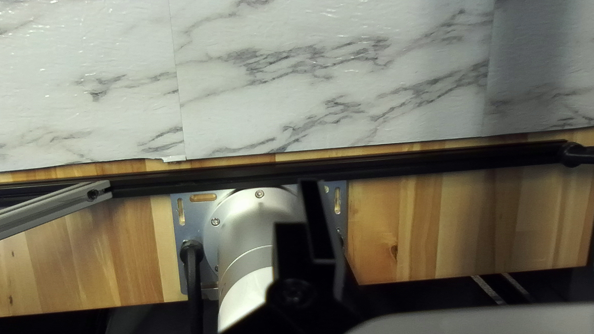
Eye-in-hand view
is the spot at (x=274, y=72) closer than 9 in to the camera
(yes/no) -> No
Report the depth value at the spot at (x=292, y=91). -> I'd say 52 cm.
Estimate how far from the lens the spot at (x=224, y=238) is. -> 52 cm or so.
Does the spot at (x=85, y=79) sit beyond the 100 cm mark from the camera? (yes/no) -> No
